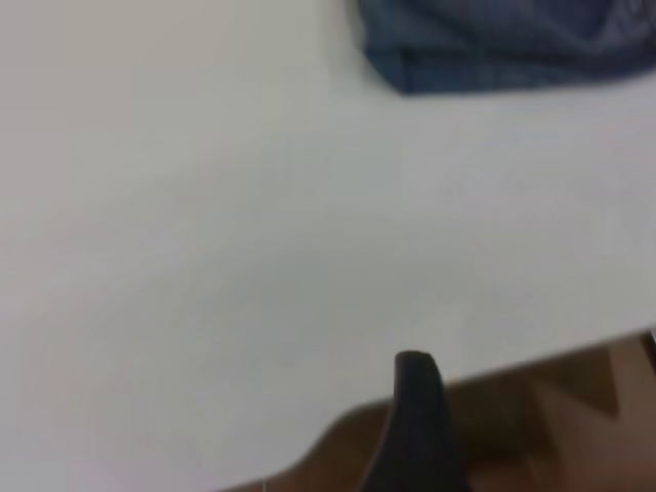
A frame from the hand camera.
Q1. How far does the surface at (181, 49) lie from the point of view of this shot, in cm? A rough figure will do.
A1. 53 centimetres

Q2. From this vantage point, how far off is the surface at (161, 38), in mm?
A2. 537 millimetres

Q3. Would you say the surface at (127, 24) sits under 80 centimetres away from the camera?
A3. yes

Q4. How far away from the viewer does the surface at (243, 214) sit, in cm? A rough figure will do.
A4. 45 centimetres

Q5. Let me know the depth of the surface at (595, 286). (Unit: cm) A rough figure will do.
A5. 42 centimetres

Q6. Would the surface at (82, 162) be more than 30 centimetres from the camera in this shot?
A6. yes

